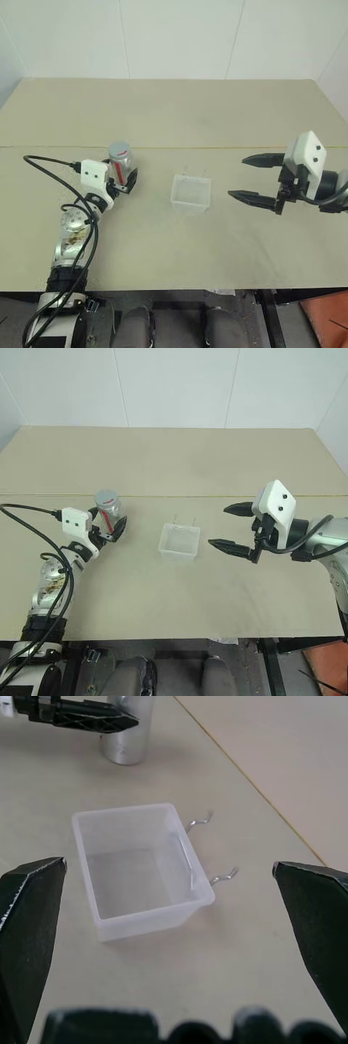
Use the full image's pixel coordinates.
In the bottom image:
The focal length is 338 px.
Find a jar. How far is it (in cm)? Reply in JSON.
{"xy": [129, 706], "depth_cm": 30.5}
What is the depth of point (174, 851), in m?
0.252
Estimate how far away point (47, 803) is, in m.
0.290
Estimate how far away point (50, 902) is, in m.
0.089
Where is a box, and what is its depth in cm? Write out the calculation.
Pixel: (140, 868)
Edge pixels: (136, 806), (162, 930)
Size in pixels = √((162 − 136)² + (930 − 806)²) = 127 px
Physical size ≈ 9.3 cm
Depth = focal length × physical size ÷ size in pixels = 338 × 9.3 ÷ 127 = 24.8 cm
